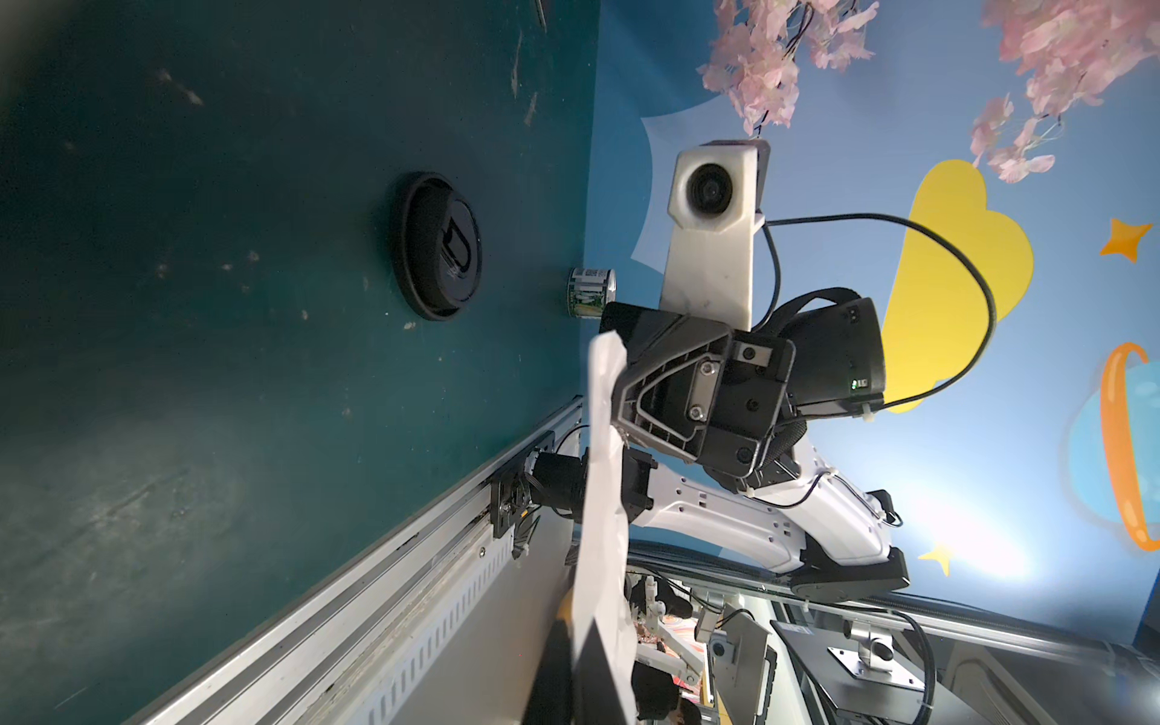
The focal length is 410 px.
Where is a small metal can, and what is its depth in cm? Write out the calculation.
Pixel: (589, 283)
Endpoints: (590, 317), (592, 269)
Apparent size = √((592 − 590)² + (317 − 269)²) = 48 px
Real size ≈ 6.6 cm
Distance = focal length × real size ÷ apparent size = 410 × 6.6 ÷ 48 = 56.4 cm
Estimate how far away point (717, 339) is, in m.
0.18
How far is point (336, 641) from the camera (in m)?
0.23
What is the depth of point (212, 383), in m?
0.15
